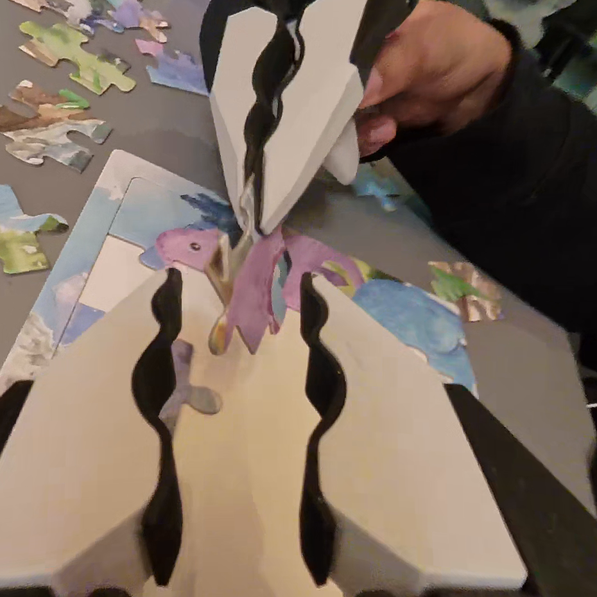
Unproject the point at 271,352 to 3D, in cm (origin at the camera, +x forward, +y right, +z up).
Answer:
(22.4, -1.3, -2.4)

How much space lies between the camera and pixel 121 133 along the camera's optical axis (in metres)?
0.265

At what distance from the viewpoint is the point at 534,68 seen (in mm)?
301

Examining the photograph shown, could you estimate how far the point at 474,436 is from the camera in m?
0.085

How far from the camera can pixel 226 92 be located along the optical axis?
0.669 ft

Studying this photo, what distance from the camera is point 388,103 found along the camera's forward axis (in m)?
0.284

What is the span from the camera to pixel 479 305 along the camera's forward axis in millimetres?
341

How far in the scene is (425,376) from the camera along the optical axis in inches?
3.87

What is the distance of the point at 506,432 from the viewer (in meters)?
0.087

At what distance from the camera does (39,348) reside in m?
0.170
